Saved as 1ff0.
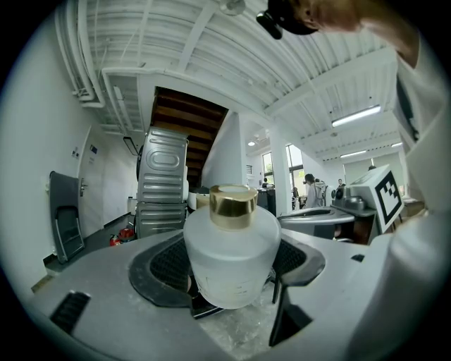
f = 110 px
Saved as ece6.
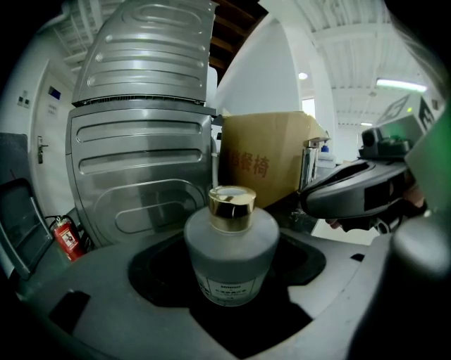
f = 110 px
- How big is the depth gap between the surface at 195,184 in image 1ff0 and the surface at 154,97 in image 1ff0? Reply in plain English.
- My estimate is 1.78 metres.
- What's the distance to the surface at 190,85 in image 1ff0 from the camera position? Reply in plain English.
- I'd say 1.09 metres.
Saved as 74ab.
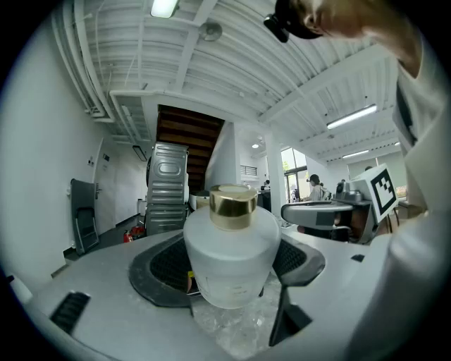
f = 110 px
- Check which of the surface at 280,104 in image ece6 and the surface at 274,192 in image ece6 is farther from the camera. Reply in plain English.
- My answer is the surface at 280,104 in image ece6.
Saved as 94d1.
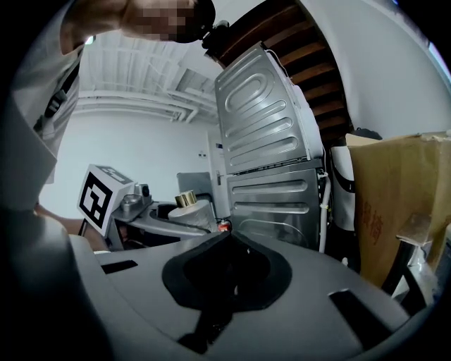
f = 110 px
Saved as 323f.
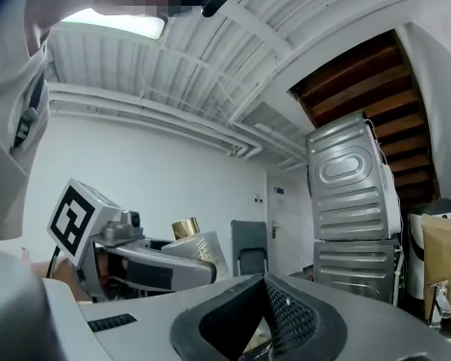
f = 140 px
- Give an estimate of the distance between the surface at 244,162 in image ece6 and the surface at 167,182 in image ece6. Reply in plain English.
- About 0.34 metres.
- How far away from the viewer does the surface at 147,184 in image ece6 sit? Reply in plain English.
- About 0.28 metres.
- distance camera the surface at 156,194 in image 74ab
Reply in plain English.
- Looks like 1.17 metres.
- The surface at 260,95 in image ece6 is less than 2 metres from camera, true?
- Yes
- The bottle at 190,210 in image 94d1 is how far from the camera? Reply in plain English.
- Maybe 0.13 metres.
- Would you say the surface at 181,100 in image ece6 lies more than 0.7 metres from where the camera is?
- No
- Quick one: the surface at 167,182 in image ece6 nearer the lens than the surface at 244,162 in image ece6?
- Yes
